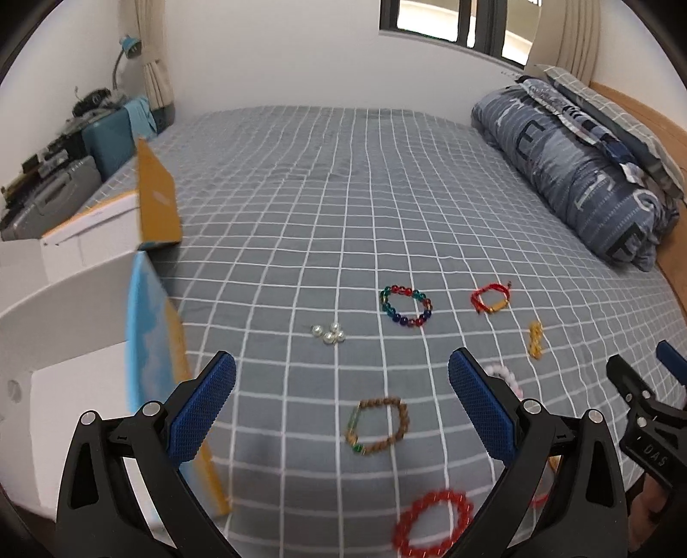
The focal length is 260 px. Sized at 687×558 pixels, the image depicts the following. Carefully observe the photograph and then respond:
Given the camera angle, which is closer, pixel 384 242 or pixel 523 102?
pixel 384 242

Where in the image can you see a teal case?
(107, 141)

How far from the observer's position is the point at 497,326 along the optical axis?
296 mm

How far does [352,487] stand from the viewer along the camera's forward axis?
172mm

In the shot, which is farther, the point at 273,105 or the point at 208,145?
the point at 273,105

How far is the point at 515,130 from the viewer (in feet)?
2.16

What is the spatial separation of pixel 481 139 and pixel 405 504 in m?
1.19

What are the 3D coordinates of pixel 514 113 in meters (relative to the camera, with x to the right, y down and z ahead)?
(0.623, -0.607, 0.655)

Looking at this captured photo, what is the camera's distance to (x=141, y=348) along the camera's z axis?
0.468 feet

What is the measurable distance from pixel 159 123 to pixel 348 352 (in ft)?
4.37

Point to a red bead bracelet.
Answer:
(433,526)

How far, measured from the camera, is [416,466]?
18.6cm

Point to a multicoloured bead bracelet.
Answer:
[405,307]

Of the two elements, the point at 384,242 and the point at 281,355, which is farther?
the point at 384,242

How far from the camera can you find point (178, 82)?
78.0cm

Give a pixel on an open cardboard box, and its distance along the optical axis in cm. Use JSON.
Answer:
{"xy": [146, 326], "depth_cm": 16.3}

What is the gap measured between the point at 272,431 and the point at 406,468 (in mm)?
125

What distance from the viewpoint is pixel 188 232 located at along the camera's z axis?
407mm

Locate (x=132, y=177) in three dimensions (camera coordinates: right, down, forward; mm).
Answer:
(-673, -338, 601)

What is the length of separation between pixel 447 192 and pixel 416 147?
294 millimetres

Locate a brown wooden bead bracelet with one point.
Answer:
[378,425]

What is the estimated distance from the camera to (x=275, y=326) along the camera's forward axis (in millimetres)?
284
